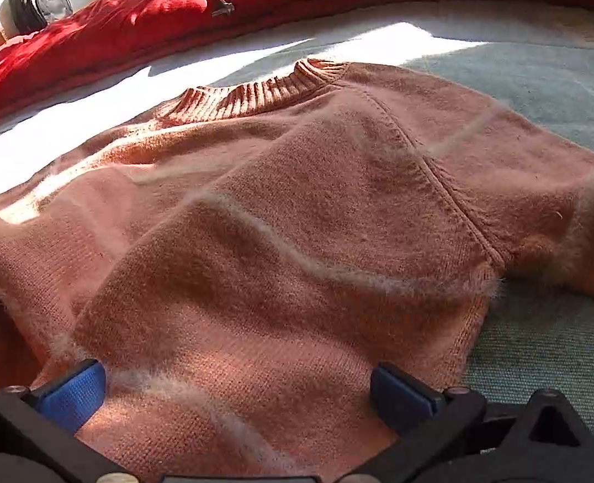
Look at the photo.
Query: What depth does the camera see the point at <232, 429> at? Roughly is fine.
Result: ~5 in
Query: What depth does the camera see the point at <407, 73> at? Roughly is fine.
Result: ~13 in
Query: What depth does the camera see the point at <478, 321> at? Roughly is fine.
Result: ~6 in
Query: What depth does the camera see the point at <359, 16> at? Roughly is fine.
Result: ~21 in
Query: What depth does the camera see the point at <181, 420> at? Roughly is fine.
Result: ~5 in
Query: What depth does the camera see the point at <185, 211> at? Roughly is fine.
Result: ~7 in
